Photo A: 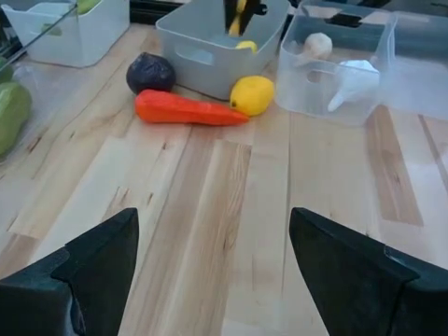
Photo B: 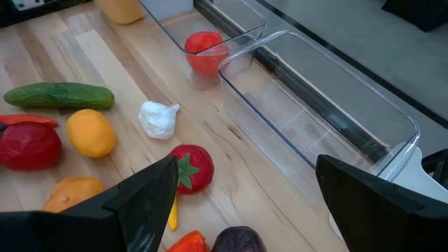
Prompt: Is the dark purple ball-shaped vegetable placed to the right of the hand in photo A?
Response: no

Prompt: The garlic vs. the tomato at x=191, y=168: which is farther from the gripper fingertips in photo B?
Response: garlic

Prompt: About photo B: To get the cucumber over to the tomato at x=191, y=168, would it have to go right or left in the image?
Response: right

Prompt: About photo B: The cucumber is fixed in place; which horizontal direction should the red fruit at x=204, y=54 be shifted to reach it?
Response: left

